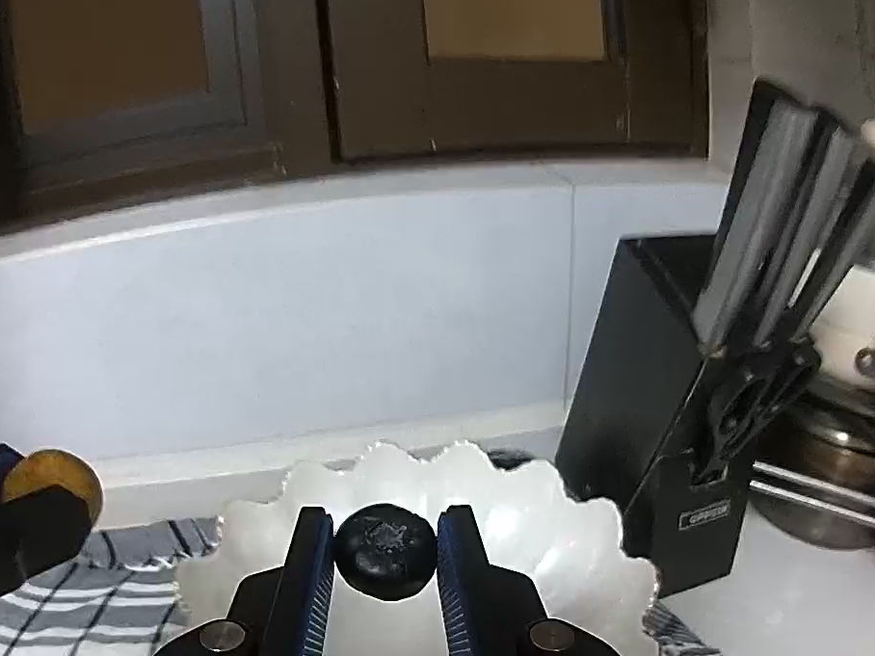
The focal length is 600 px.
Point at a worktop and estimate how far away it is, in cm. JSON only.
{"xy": [801, 626], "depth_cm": 31.1}
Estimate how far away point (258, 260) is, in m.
0.417
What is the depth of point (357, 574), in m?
0.121
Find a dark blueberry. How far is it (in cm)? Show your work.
Pixel: (384, 554)
Opposite edges: (368, 596), (403, 508)
Span in pixels = √((403 − 368)² + (596 − 508)²) = 95 px
Actual span ≈ 2.1 cm
Depth = focal length × actual span ÷ span in pixels = 600 × 2.1 ÷ 95 = 13.3 cm
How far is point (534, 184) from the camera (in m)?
0.425
